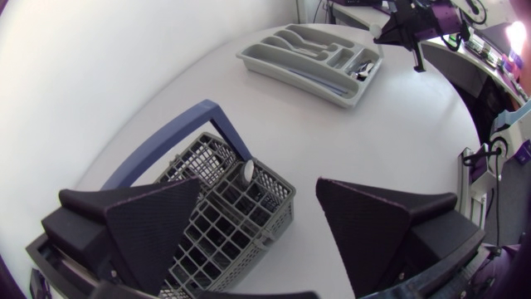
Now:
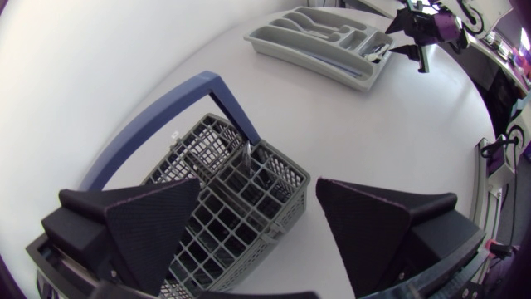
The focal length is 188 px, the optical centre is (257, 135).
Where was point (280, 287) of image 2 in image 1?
[272, 291]
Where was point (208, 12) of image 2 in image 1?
[202, 28]
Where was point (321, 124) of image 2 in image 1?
[308, 140]
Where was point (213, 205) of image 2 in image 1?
[211, 215]
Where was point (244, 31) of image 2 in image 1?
[236, 48]
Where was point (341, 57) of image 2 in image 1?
[328, 76]
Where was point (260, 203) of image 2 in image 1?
[251, 213]
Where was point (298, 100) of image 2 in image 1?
[286, 117]
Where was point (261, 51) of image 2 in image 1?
[252, 69]
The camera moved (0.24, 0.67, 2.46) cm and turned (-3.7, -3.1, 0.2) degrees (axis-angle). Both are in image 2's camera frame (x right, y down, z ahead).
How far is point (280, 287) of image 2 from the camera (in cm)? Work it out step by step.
In image 1: (272, 291)
Lens distortion: too large to triangulate
Depth ≈ 18.9 cm
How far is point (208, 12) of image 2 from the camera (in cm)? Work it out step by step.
In image 1: (202, 28)
Lens distortion: too large to triangulate
Depth ≈ 59.8 cm
